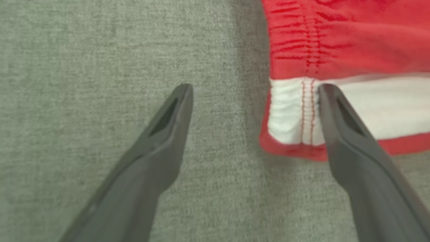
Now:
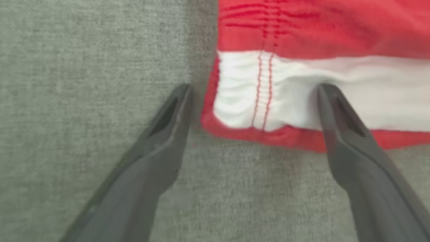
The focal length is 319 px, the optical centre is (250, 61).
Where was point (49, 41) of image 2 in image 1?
[137, 82]
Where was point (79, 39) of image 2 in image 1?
[160, 79]
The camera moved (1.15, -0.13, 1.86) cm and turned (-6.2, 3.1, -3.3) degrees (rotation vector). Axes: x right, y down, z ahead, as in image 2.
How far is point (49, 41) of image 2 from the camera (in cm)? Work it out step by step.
Same point in image 1: (137, 82)
Lens distortion: small
Corrected for the turn = (137, 82) rotated by (6.2, -3.1, 3.3) degrees = (117, 40)
Disparity in x = 117 - 49 = 68 px
Pixels from centre = 117 - 250 = -133 px
Depth = (focal length · move right - pixels from centre · move ahead) / disparity = (319 · 1.15 - (-133) · 1.86) / 68 = (366.85 - (-247.38)) / 68 = 614.23 / 68 = 9.0 cm
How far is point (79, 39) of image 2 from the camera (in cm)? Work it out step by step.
Same point in image 1: (160, 79)
Lens distortion: small
Corrected for the turn = (160, 79) rotated by (6.2, -3.1, 3.3) degrees = (141, 39)
Disparity in x = 141 - 79 = 62 px
Pixels from centre = 141 - 250 = -109 px
Depth = (focal length · move right - pixels from centre · move ahead) / disparity = (319 · 1.15 - (-109) · 1.86) / 62 = (366.85 - (-202.74)) / 62 = 569.59 / 62 = 9.2 cm
